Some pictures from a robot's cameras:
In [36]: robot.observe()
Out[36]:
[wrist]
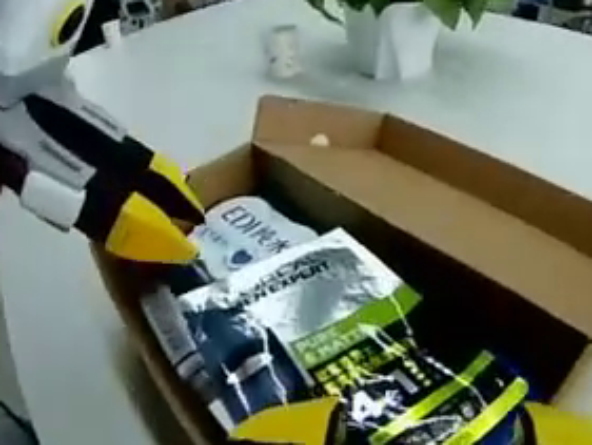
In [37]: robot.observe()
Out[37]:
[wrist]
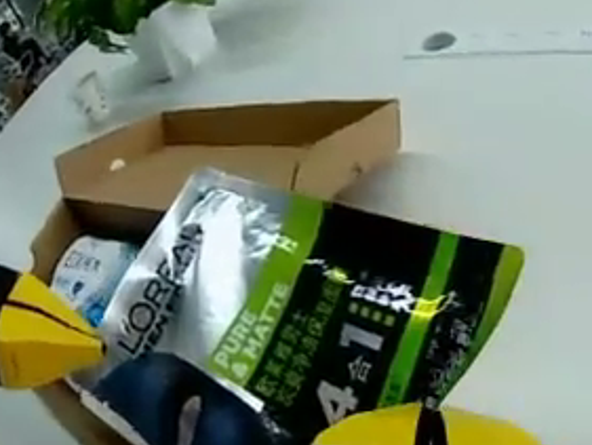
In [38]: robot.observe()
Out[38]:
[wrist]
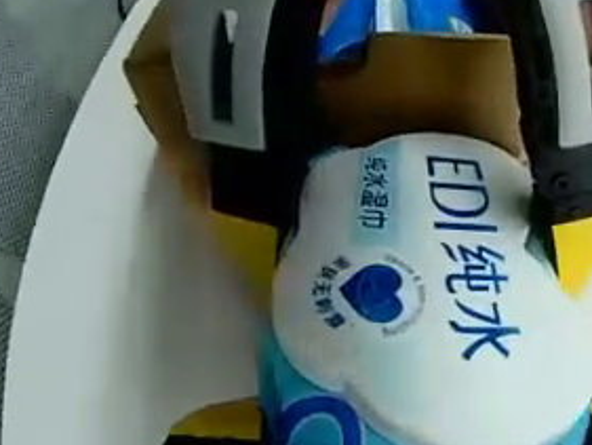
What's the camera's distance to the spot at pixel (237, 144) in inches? 4.3 inches
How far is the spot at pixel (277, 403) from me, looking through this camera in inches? 3.5 inches
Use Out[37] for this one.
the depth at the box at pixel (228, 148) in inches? 17.3 inches
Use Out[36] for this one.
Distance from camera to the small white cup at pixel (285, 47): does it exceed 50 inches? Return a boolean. False
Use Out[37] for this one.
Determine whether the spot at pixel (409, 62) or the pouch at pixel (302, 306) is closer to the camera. The pouch at pixel (302, 306)
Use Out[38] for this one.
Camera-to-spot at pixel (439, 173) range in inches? 4.9 inches
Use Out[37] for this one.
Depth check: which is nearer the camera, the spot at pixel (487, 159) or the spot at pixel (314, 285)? The spot at pixel (314, 285)
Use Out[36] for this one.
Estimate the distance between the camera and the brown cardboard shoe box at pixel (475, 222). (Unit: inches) 12.2 inches
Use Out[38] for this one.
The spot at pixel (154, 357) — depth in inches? 7.2 inches
